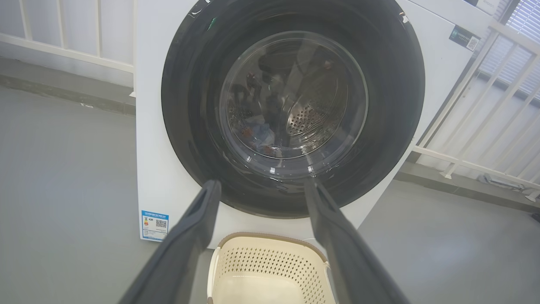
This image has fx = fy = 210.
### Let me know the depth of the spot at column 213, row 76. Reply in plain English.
I'd estimate 36.5 cm.

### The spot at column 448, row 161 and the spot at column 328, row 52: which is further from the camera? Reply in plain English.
That's the spot at column 448, row 161.

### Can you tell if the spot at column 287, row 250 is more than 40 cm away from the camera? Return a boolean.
true

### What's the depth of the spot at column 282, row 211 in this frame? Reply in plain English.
About 49.3 cm.

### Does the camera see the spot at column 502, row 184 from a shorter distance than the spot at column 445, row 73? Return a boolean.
false

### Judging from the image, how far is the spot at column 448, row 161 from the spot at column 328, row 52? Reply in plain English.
About 153.5 cm apart.

